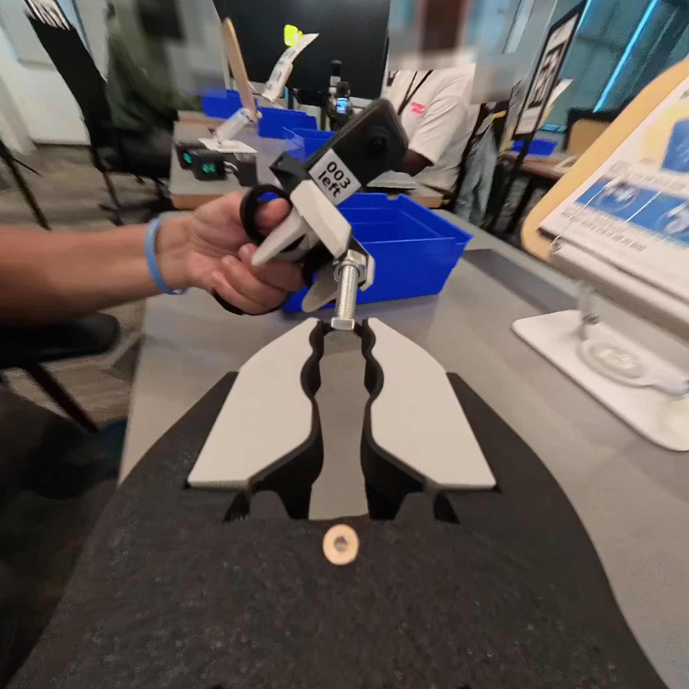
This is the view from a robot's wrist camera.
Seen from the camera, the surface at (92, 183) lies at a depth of 279 centimeters.
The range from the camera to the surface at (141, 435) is 25 centimeters.
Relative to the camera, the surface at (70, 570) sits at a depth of 22 centimeters.
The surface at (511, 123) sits 116 centimeters from the camera.
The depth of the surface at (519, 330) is 43 centimeters.
